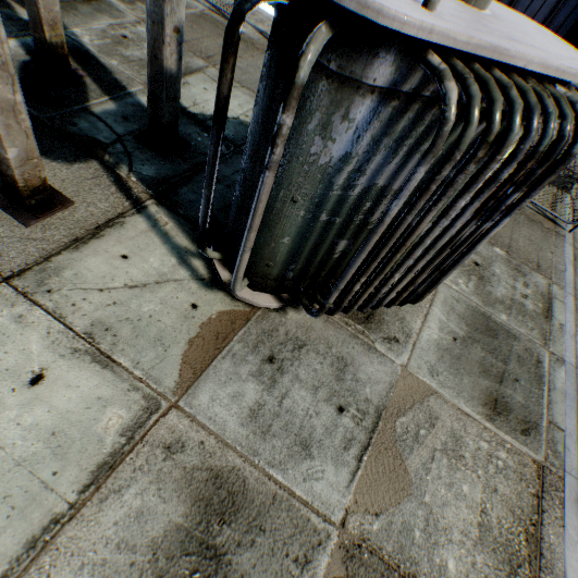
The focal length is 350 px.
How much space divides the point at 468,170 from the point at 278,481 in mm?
2980

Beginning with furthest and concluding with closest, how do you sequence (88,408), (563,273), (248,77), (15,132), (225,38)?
(248,77) > (563,273) > (15,132) > (88,408) > (225,38)

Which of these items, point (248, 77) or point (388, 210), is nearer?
point (388, 210)

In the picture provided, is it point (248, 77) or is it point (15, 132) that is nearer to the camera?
point (15, 132)

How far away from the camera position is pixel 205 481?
2895 millimetres

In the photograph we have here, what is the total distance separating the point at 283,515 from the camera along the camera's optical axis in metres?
2.92

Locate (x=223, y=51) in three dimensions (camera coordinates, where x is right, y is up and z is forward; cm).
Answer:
(-44, 158, 244)

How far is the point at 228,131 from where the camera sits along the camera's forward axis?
6.28 m

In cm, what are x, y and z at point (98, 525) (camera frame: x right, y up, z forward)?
(-144, -179, 250)

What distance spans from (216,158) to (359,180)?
124cm

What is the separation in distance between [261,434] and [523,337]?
14.6ft

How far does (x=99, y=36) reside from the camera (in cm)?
685

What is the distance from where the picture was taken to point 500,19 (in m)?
2.99

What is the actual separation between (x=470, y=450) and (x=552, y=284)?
4.36 metres

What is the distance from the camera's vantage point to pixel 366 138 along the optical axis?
107 inches

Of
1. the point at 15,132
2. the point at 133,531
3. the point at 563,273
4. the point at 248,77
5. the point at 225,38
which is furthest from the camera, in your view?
the point at 248,77

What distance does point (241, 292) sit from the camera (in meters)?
4.01

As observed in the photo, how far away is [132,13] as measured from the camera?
7.85 metres

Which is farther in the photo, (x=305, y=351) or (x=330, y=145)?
(x=305, y=351)

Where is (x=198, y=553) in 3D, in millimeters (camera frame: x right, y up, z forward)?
(-707, -2073, 2580)

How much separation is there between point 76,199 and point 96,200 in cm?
21

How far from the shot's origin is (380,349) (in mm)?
4373

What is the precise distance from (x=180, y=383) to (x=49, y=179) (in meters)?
3.16
